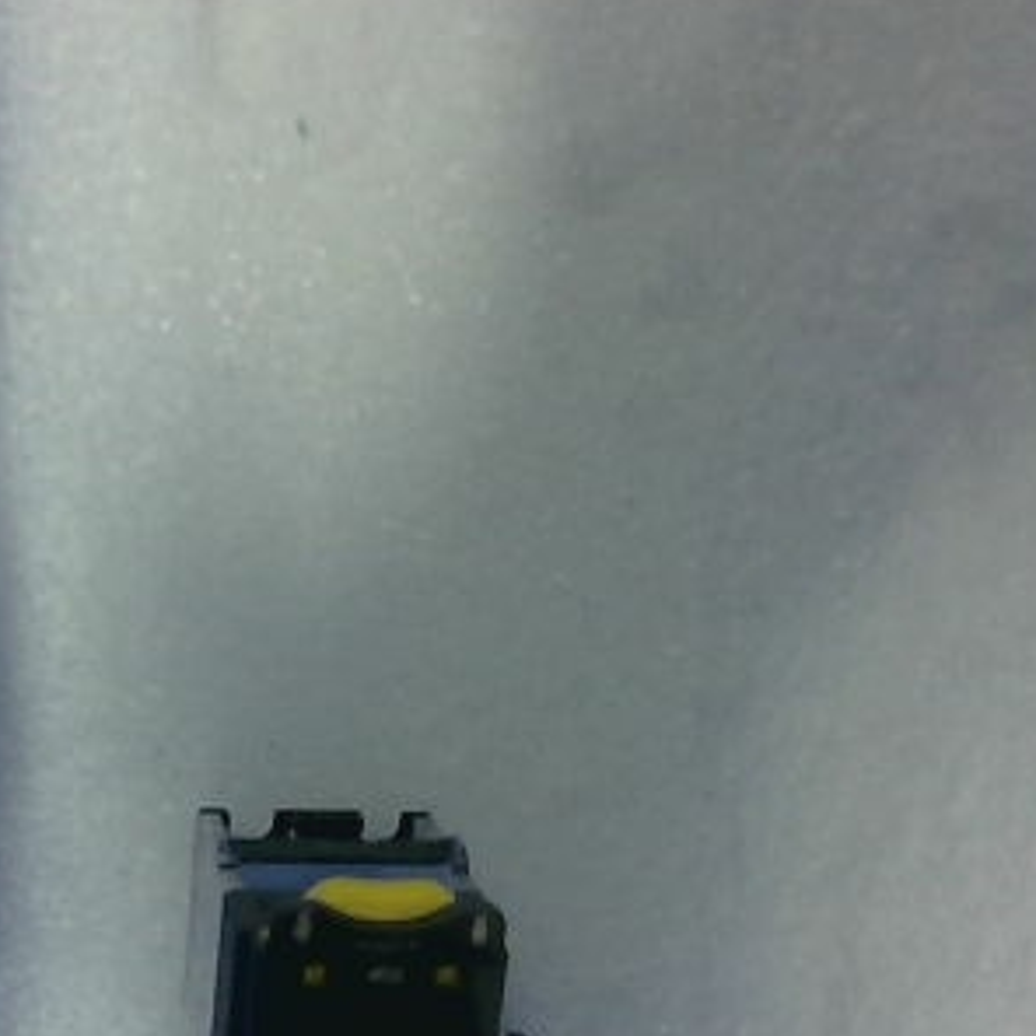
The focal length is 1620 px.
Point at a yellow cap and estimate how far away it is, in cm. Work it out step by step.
Location: (362, 901)
Edges: (309, 897), (452, 903)
Size in the image = sqrt((452 - 309)^2 + (903 - 897)^2) = 143 px
True size: about 1.4 cm
Depth = focal length * true size / size in the image = 1620 * 1.4 / 143 = 15.9 cm
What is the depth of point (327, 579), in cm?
19.8
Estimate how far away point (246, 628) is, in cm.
20.0
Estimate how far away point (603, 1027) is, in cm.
21.3
